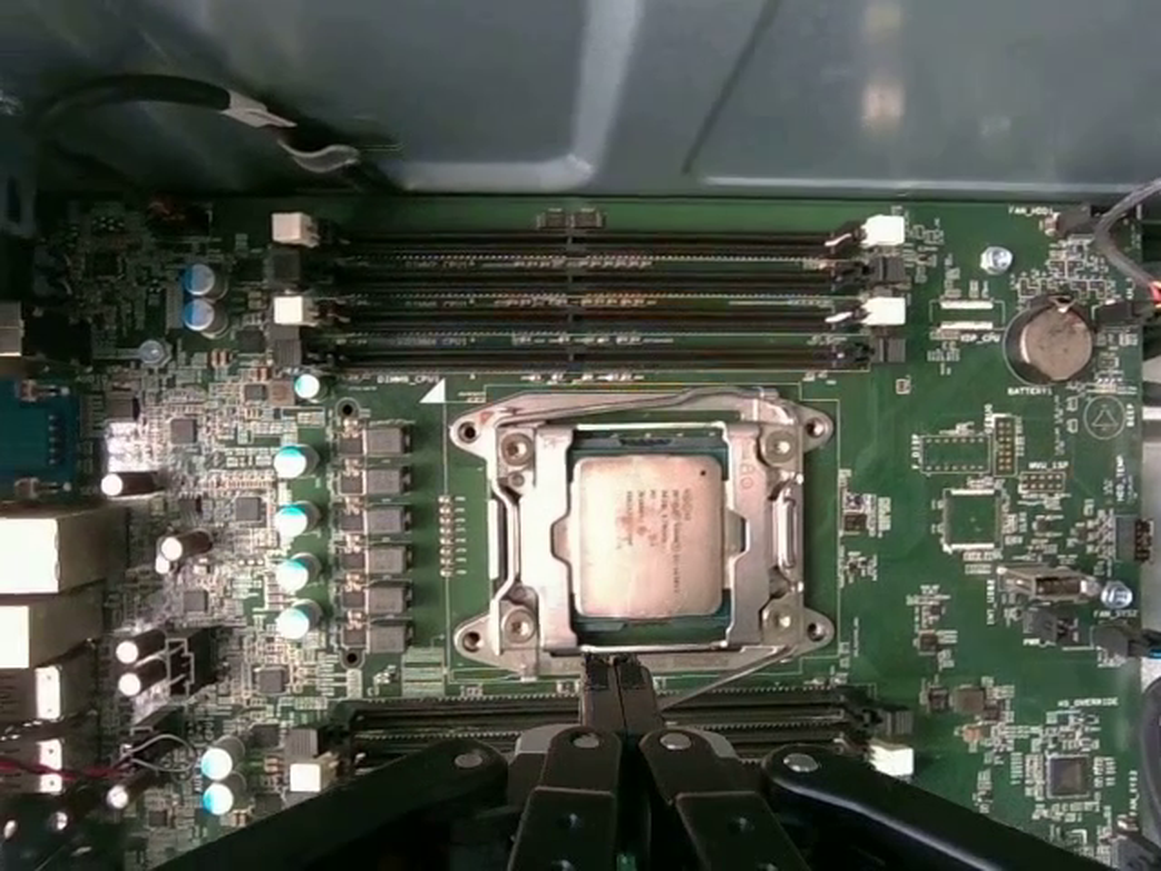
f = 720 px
need width of the cpu at 652,543
42 mm
Checking: how far is the cpu at 652,543 from the motherboard at 1016,490?
108 mm
How far into the scene is the cpu at 652,543, counting from the camera?
190 mm
